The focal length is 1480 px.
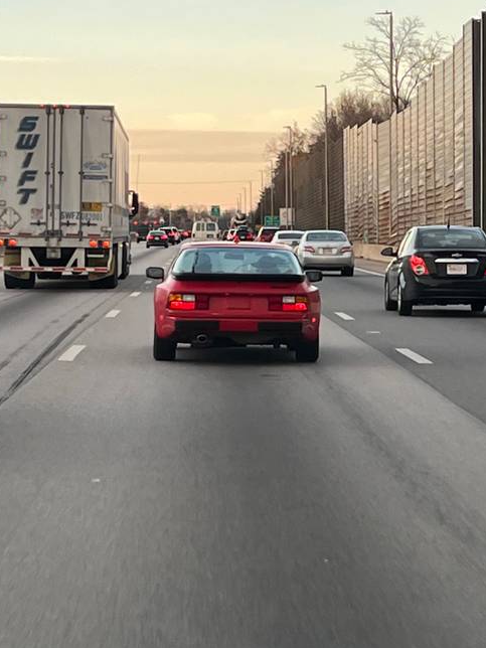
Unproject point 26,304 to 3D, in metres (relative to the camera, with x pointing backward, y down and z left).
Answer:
(-28.81, -0.38, 4.21)

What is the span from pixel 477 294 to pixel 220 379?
1064 cm

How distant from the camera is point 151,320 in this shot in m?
23.9

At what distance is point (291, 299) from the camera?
51.6 feet

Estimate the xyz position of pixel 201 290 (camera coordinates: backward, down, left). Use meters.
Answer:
(-15.67, -0.36, 0.44)

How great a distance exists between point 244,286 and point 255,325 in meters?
0.44

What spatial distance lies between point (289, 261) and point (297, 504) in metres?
8.57

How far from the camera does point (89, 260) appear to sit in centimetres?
3362

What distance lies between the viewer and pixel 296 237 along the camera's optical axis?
58.4 m

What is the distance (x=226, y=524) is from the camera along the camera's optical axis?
23.9 feet

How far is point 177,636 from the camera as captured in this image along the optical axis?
206 inches

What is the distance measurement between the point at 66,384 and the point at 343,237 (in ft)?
108

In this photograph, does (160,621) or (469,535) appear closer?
(160,621)

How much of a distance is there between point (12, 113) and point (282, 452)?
76.6 ft

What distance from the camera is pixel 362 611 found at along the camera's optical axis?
5623 millimetres

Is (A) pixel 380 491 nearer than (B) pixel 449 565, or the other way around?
(B) pixel 449 565

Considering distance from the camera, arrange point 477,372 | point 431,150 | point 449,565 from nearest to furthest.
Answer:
point 449,565 < point 477,372 < point 431,150

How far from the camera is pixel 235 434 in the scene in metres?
10.7

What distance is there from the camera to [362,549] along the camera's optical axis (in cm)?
675

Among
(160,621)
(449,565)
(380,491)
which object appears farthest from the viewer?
(380,491)

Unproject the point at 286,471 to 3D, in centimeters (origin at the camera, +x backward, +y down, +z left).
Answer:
(-903, 90, -27)

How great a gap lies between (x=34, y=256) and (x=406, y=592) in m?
28.1

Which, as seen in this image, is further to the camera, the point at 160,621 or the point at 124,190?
the point at 124,190
